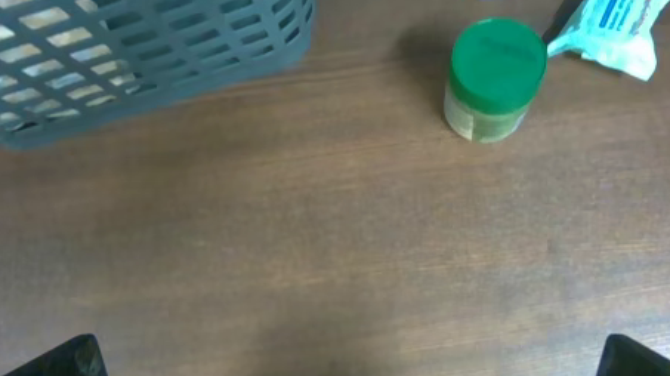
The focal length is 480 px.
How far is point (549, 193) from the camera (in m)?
0.388
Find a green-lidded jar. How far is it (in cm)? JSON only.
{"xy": [497, 64], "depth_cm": 33.5}
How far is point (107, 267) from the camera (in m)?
0.415
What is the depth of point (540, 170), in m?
0.394
